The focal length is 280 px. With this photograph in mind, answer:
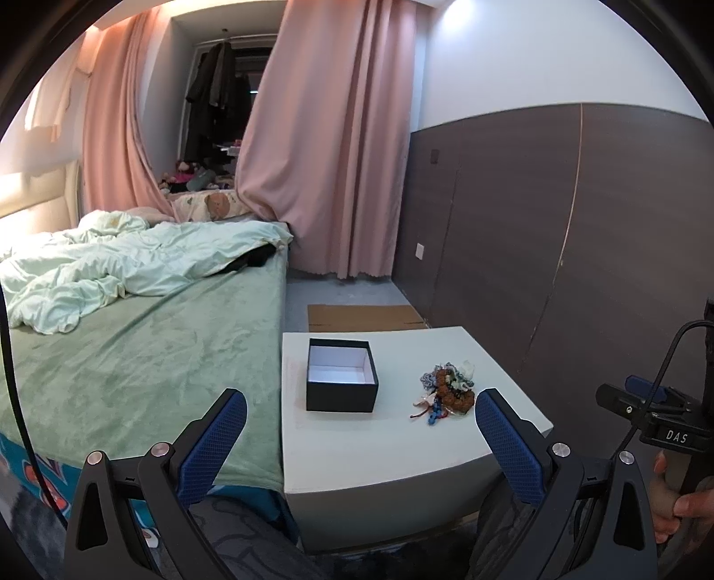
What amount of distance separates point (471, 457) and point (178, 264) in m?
0.952

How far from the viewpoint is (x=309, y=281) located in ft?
6.685

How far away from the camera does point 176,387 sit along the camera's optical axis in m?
0.382

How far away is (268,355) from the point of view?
516 mm

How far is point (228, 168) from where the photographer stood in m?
2.337

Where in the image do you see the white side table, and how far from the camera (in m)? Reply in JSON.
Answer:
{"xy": [401, 451], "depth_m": 0.345}

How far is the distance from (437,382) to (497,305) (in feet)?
2.394

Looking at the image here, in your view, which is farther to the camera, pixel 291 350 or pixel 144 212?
pixel 144 212

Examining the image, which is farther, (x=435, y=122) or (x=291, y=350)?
(x=435, y=122)

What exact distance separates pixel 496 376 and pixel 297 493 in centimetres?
43.7

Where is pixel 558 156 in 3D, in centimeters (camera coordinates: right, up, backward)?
(65.9, 50.9, -62.2)

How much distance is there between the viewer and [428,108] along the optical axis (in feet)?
4.961

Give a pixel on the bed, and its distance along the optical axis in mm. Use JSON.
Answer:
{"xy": [147, 357], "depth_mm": 428}

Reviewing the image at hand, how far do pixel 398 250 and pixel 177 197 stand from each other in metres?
1.767

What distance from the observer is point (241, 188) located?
5.020ft

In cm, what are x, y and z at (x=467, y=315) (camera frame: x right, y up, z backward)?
(51.1, -2.3, -122.0)

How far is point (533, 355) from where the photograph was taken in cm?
81.0

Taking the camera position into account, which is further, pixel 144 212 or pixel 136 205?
pixel 136 205

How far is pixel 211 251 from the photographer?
84.9 centimetres
